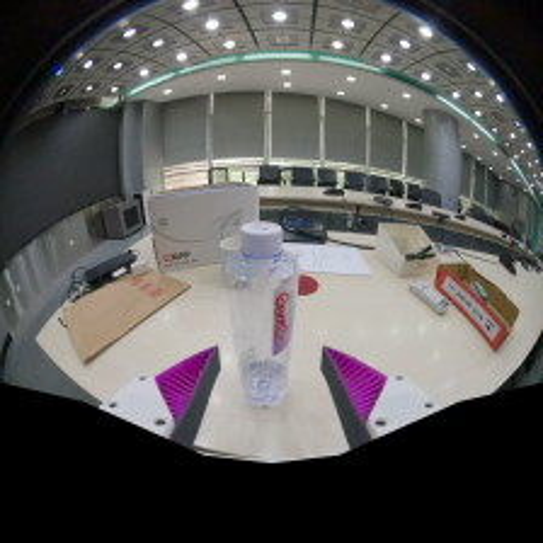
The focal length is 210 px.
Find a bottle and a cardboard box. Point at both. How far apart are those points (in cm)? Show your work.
Bottle: at (260, 277), depth ≈ 15.4 cm
Cardboard box: at (187, 224), depth ≈ 52.7 cm
Gap in the image plane ≈ 25.4 cm
Depth gap = 52.7 - 15.4 = 37.3 cm
Straight-line distance = √(gap in the image plane² + depth gap²) = √(25.4² + 37.3²) = 45.1 cm
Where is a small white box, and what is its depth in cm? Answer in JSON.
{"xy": [393, 241], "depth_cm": 61.5}
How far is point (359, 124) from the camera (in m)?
4.22
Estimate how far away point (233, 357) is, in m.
0.32
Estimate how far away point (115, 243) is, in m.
2.93
